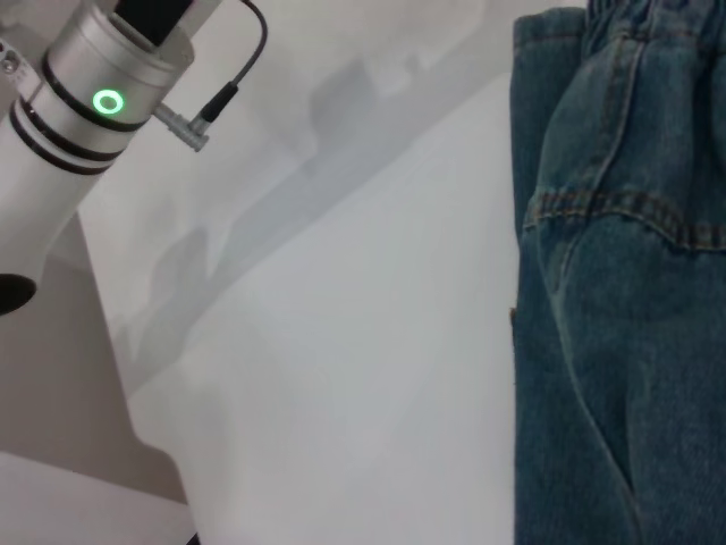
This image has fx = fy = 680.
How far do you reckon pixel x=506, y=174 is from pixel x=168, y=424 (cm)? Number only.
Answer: 25.6
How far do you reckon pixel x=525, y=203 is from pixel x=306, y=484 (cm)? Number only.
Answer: 17.0
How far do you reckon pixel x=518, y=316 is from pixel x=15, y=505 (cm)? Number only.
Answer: 121.7
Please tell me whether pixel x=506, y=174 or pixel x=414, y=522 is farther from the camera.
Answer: pixel x=506, y=174
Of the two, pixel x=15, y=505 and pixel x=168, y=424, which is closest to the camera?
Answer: pixel x=168, y=424
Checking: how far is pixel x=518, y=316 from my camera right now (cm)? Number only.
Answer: 28.8
